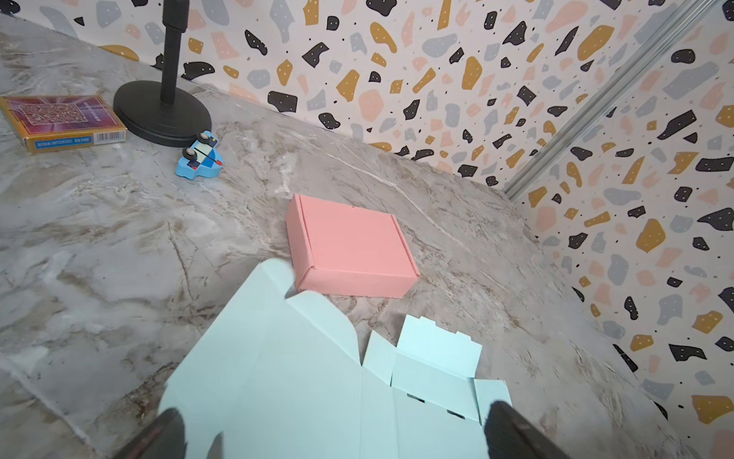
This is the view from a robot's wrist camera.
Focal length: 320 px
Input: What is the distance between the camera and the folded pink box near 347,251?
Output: 36.2cm.
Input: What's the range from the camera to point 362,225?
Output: 40.8cm.
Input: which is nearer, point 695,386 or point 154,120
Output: Point 154,120.
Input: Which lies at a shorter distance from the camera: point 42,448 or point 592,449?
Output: Point 42,448.
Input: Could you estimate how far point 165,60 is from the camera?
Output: 35.7cm.
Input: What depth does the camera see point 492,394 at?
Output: 37.5cm.
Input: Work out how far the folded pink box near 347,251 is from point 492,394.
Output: 22.8cm.
